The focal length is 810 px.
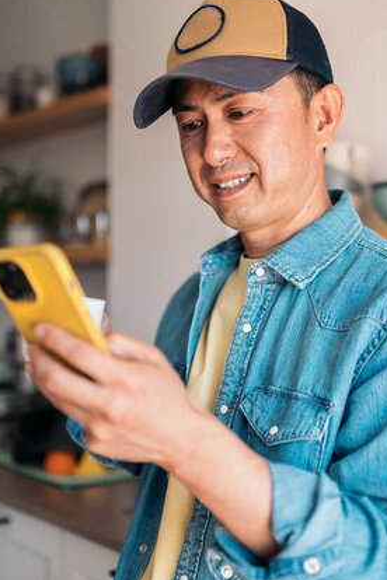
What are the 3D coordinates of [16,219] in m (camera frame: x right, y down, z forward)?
(-0.64, -0.26, 2.93)

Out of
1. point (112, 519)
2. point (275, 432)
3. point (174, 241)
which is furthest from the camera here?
point (174, 241)

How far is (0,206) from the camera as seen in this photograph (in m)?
3.01

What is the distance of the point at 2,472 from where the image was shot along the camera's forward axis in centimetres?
204

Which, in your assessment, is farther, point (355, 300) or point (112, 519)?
point (112, 519)

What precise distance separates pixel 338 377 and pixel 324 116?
35 cm

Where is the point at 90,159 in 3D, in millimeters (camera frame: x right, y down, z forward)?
(-371, -471, 2923)

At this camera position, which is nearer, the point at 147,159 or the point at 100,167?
the point at 147,159

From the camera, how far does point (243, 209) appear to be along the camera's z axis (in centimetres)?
92

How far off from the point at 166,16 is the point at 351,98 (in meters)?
0.60

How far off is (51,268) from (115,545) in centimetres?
98

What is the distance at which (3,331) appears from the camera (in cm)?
333

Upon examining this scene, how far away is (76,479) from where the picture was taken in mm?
1893

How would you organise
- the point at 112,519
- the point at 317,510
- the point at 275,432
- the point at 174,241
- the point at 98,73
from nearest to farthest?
the point at 317,510
the point at 275,432
the point at 112,519
the point at 174,241
the point at 98,73

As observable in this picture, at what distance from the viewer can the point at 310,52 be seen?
92cm

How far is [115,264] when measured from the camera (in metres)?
2.42

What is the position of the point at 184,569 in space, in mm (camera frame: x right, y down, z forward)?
(-10, 306, 874)

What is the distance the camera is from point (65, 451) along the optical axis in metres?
1.97

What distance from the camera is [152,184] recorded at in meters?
2.26

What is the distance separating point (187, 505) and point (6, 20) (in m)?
2.85

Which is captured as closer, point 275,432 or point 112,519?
point 275,432

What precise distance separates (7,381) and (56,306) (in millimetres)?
2482

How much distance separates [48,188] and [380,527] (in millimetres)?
2612
